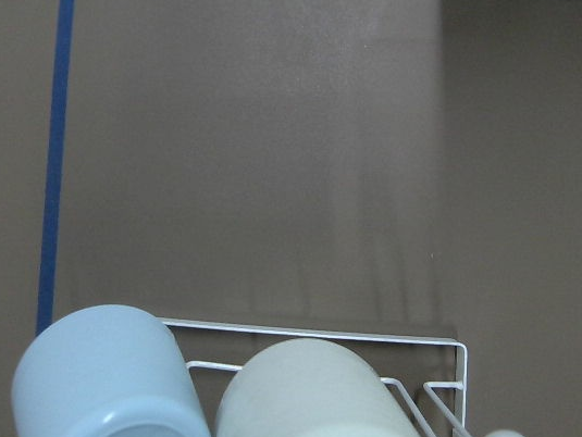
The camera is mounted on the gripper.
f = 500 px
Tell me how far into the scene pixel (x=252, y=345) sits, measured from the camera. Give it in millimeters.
Around 323 millimeters.
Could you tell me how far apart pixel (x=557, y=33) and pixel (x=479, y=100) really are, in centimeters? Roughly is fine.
Around 7 centimeters.
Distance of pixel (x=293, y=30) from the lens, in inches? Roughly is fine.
Around 13 inches.
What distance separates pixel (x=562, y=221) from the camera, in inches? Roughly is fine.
Around 13 inches.
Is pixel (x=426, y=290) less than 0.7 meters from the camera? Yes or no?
Yes.
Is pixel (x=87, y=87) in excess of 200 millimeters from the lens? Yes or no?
Yes.
